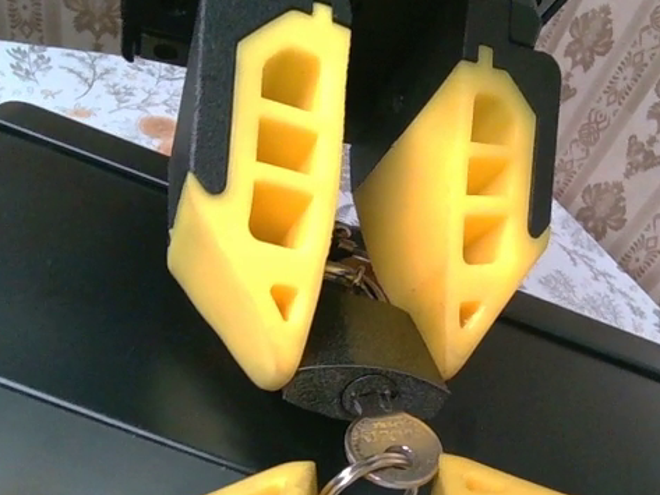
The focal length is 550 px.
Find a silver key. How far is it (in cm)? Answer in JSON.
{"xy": [403, 432], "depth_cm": 9.3}
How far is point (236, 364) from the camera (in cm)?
12.4
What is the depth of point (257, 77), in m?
0.090
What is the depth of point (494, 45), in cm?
11.0
